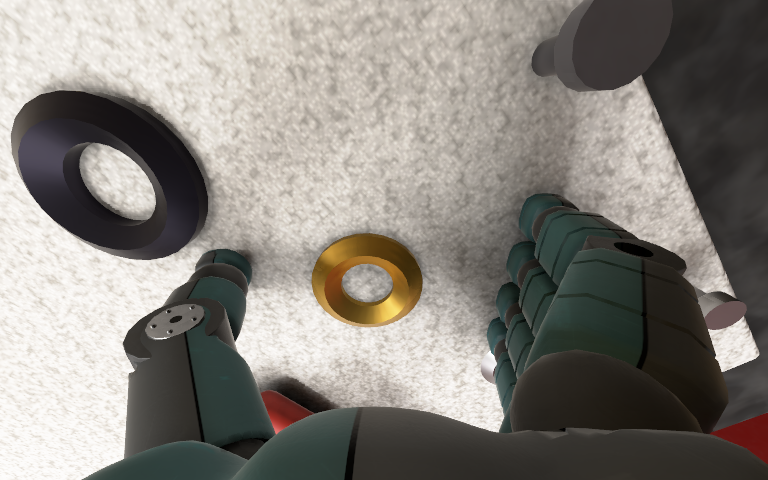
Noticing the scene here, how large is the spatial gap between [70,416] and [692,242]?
1.568 ft

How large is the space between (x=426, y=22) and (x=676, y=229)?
0.175 m

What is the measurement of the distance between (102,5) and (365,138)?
0.115 meters

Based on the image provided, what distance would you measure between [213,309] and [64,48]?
128mm

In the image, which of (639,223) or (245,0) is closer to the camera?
(245,0)

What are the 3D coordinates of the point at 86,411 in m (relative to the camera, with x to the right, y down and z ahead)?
(-0.252, 0.145, 0.228)

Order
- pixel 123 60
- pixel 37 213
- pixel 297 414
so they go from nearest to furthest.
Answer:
1. pixel 123 60
2. pixel 37 213
3. pixel 297 414

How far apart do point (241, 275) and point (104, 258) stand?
9.1cm

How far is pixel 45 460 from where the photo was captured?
26.3 cm

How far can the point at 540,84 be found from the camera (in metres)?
0.121

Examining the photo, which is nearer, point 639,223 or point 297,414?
point 639,223

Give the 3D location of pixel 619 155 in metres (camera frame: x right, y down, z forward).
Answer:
(0.117, -0.042, 0.134)

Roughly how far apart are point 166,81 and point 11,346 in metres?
0.237

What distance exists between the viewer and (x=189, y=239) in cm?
14.6

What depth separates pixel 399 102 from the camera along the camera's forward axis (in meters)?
0.124

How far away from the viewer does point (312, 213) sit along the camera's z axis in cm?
14.8

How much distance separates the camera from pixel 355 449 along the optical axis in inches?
1.07

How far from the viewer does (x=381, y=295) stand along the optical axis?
0.173 metres

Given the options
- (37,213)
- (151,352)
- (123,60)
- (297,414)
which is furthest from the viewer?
(297,414)

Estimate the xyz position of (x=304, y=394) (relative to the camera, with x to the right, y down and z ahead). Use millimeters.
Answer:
(-64, 125, 218)

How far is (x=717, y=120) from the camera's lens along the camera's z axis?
0.460ft

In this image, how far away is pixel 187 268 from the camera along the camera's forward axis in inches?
6.46

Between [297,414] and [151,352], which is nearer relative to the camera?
[151,352]
